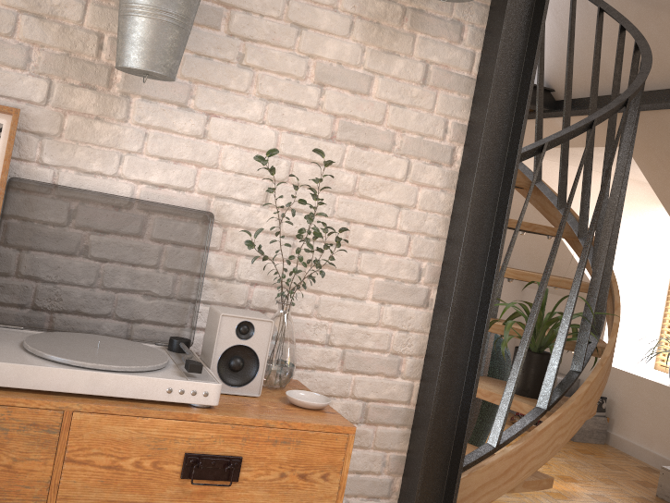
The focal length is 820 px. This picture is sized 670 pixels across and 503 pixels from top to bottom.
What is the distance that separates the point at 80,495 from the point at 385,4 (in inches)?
58.7

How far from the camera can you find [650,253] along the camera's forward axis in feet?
23.4

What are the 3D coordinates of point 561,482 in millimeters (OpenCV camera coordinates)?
(1469, 1492, 5393)

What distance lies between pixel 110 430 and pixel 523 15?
64.6 inches

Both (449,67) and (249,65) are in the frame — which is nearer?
(249,65)

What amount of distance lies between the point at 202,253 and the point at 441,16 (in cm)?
98

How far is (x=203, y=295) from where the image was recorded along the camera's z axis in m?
2.19

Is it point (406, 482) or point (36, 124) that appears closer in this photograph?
point (36, 124)

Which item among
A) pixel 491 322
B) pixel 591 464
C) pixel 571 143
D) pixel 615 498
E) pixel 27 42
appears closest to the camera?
pixel 27 42

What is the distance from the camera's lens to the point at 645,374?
22.1 feet

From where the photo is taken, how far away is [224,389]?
196cm

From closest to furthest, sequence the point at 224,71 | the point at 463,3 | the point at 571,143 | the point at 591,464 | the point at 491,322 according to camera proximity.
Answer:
the point at 224,71
the point at 463,3
the point at 491,322
the point at 571,143
the point at 591,464

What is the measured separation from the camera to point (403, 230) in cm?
239

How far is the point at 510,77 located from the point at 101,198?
1228 mm

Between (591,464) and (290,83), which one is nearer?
(290,83)

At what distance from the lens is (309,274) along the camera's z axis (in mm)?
2295

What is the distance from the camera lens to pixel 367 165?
91.5 inches

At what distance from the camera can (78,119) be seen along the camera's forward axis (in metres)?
2.03

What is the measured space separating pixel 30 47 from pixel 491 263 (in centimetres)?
139

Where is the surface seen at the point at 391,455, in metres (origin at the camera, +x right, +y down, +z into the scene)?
(0.17, 0.60, 2.45)

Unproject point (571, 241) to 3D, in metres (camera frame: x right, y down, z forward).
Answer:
(1.18, -0.05, 4.08)

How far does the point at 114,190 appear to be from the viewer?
6.82 feet

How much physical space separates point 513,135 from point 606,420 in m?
4.94
